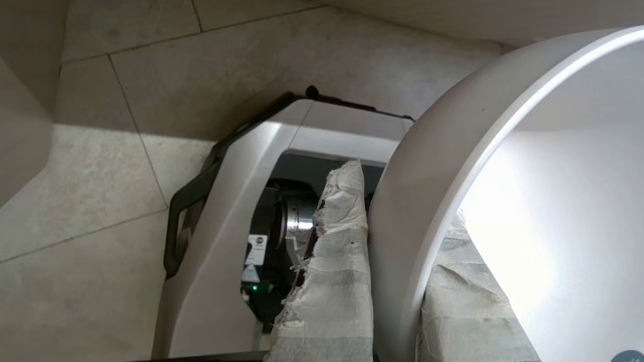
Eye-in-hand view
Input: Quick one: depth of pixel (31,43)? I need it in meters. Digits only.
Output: 0.656
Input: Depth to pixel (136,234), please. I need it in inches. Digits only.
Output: 38.2
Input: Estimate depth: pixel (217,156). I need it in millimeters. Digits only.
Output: 783
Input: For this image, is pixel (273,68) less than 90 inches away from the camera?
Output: yes
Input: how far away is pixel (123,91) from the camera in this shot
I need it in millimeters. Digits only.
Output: 911
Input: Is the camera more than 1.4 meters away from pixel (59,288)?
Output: no
